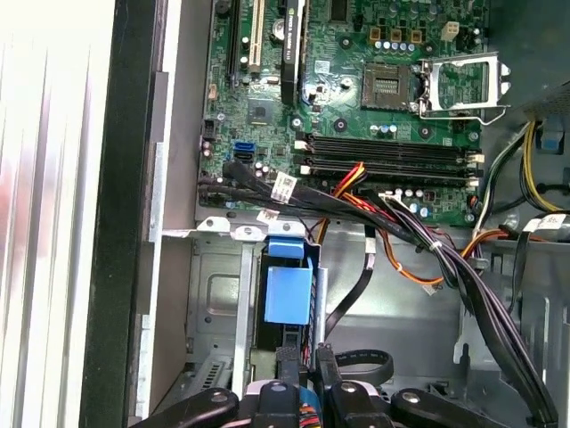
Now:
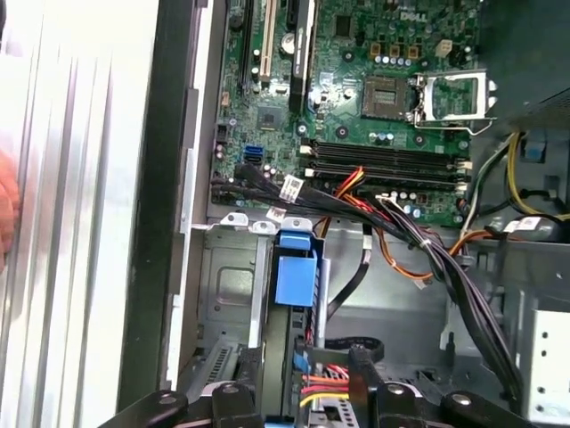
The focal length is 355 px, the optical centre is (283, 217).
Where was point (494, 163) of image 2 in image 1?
[508, 156]
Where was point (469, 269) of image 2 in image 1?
[484, 273]
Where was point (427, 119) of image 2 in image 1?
[434, 108]
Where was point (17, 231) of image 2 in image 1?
out of view
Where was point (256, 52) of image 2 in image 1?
[244, 39]
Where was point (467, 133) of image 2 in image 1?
[477, 123]
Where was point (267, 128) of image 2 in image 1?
[258, 123]
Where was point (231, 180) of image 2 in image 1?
[219, 180]
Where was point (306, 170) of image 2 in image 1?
[302, 167]
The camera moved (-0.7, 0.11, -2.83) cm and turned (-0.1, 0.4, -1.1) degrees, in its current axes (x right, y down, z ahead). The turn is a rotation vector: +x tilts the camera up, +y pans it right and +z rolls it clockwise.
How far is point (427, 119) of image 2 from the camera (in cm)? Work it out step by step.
Match in image 1: (434, 108)
Lens distortion: small
With the camera's turn undone = (434, 108) rotated by (0.1, -0.4, 1.1) degrees = (433, 111)
Parallax in y = 111 - 119 = -8 px, too small to triangulate
Depth ≈ 33.2 cm
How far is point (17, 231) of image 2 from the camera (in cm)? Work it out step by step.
Match in image 1: out of view, so can't triangulate
Depth ≈ 34.6 cm
